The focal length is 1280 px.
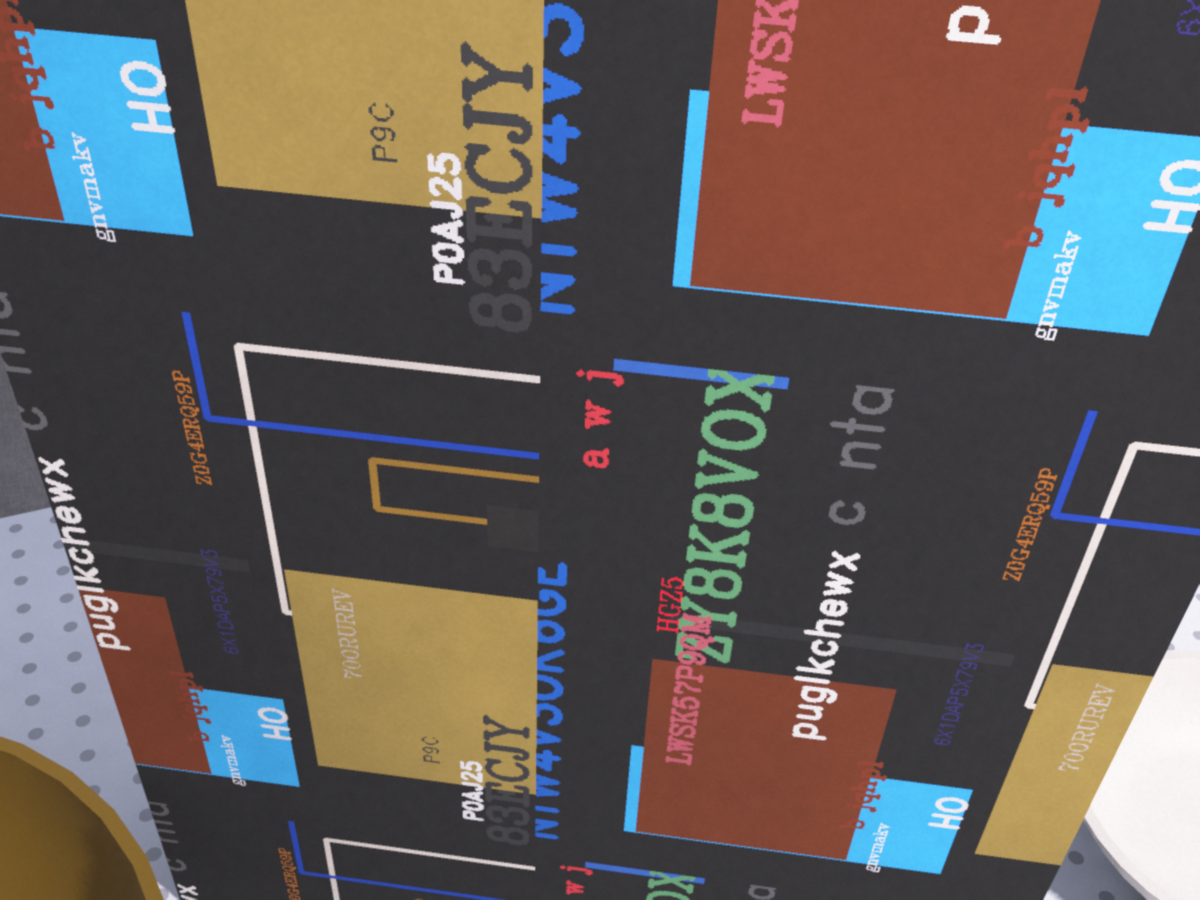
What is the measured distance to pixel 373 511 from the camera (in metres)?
0.212

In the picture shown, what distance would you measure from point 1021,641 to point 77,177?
0.162 m

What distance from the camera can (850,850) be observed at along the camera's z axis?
10.09 inches

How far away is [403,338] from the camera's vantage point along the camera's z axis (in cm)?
18.8

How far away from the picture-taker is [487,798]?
0.857 ft

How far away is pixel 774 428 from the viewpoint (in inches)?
7.48

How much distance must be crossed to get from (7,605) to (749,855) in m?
0.235

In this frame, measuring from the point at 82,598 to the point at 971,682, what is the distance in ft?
0.528

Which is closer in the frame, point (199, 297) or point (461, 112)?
point (461, 112)

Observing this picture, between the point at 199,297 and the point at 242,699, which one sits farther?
the point at 242,699

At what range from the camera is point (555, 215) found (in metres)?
0.172

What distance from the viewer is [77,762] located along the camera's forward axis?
334mm

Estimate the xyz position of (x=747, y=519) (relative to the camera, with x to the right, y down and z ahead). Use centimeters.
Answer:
(2.3, 1.1, 20.2)

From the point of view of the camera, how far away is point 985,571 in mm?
203

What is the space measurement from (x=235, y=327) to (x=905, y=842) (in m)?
0.161

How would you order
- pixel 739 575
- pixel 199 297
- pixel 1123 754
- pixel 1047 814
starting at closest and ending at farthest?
1. pixel 199 297
2. pixel 739 575
3. pixel 1047 814
4. pixel 1123 754

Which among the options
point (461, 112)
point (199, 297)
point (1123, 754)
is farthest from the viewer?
point (1123, 754)

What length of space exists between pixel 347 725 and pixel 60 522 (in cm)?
6.7

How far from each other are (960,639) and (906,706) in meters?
0.020

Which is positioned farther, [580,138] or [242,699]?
[242,699]

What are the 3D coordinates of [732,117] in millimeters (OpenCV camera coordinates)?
(16, -41, 159)

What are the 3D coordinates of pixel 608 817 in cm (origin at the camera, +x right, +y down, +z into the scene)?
(0.2, 7.5, 26.0)

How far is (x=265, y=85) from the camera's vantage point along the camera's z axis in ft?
0.541
